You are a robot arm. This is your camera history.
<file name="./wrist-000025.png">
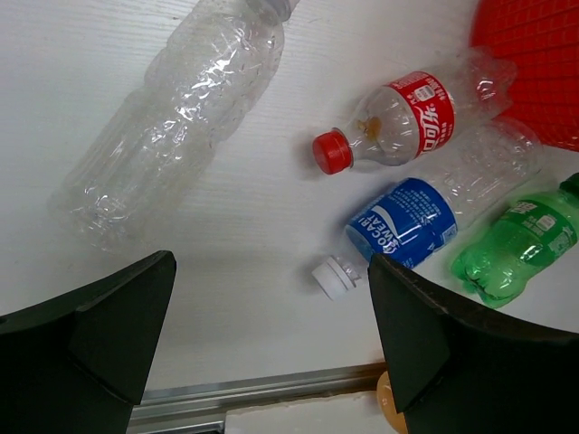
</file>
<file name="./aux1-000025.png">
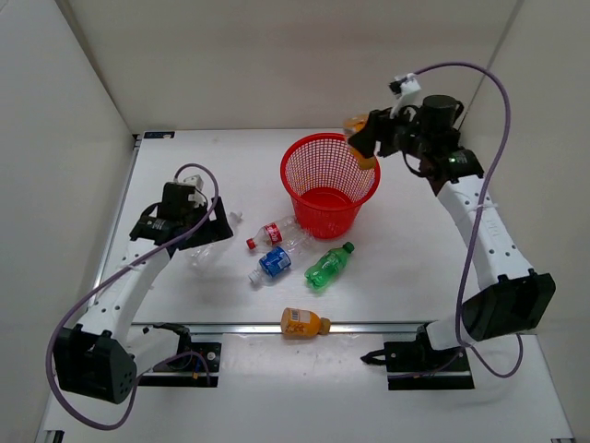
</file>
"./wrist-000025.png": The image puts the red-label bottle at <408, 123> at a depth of 243 millimeters.
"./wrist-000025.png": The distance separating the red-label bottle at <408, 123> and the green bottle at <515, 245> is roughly 179 millimeters.
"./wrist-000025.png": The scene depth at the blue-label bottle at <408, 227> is 268 millimeters.
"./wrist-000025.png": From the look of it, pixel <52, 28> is 216 millimeters from the camera.
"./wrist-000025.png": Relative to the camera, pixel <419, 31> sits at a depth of 285 millimeters.
